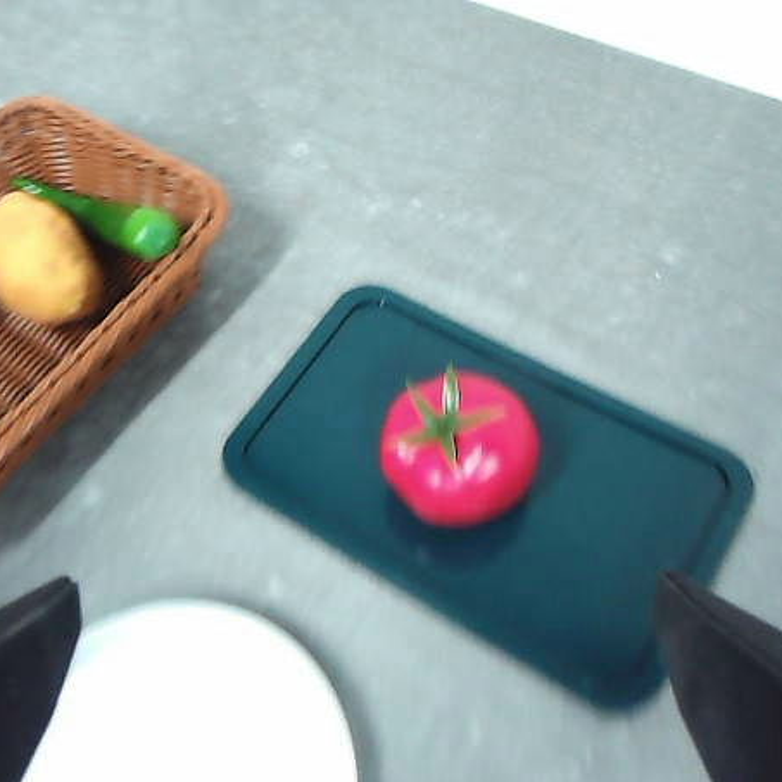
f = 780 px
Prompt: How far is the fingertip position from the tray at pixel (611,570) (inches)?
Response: About 12.5 in.

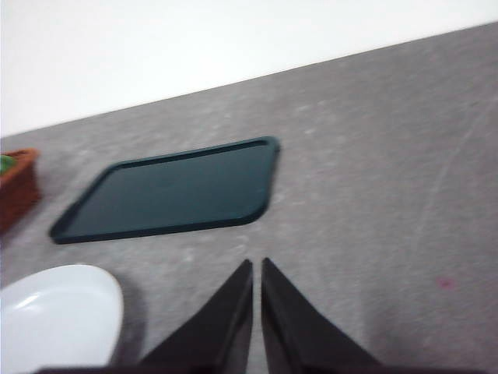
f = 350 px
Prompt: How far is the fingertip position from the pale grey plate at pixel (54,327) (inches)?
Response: About 9.9 in.

